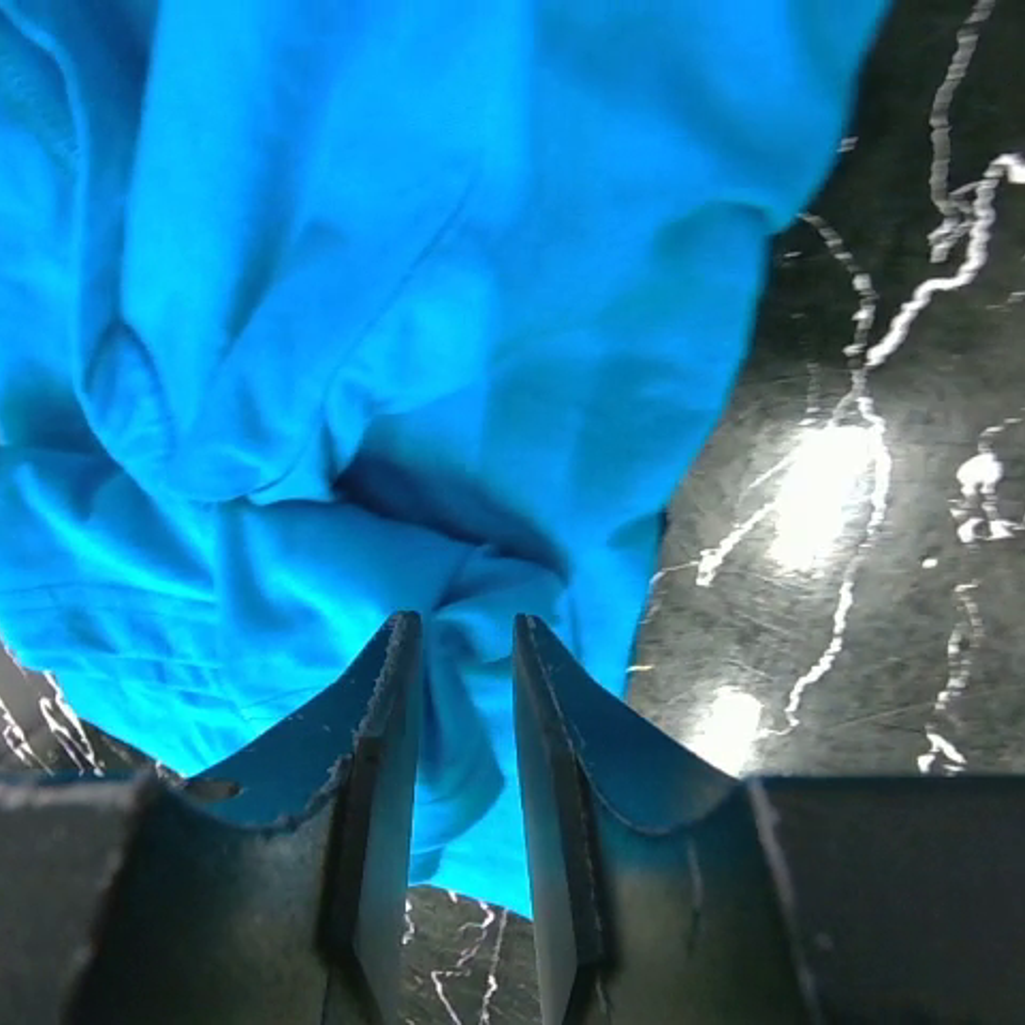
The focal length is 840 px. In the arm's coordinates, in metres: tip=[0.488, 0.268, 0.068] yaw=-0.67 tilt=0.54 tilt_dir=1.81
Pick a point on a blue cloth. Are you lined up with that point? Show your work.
Blue cloth: at (359, 297)
Going straight down, the gripper lands at: (536, 534)
Offset right in the image ≈ -0.031 m
Offset up in the image ≈ 0.051 m
Image right, in the arm's axes = (cos(yaw), sin(yaw)) = (cos(-0.67), sin(-0.67)) = (0.784, -0.621)
Image up, in the arm's axes = (-sin(yaw), cos(yaw)) = (0.621, 0.784)
Move = offset right × image right + offset up × image up = -0.031 × (0.784, -0.621) + 0.051 × (0.621, 0.784) = (0.007, 0.059) m
Goal = tip + move = (0.488, 0.268) + (0.007, 0.059) = (0.495, 0.327) m
Distance to move = √(0.007² + 0.059²) = 0.059 m
Lined up (within 0.02 m)? 0.059 ≥ 0.02, so no
